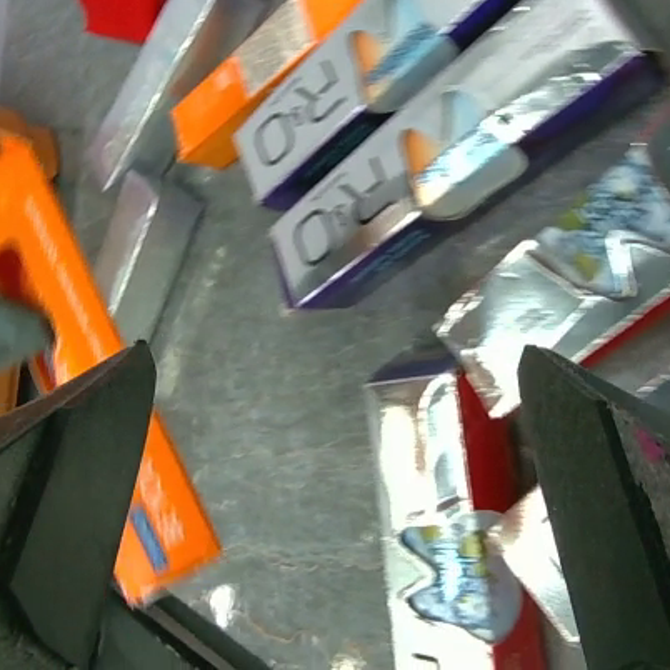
Query: Give me the fingertip distance to the orange toothpaste box at pixel (x=222, y=102). Answer in millimetres. Answer in a sentence.
Result: Distance from the claw tips to the orange toothpaste box at pixel (x=222, y=102) is estimated at 273 mm.
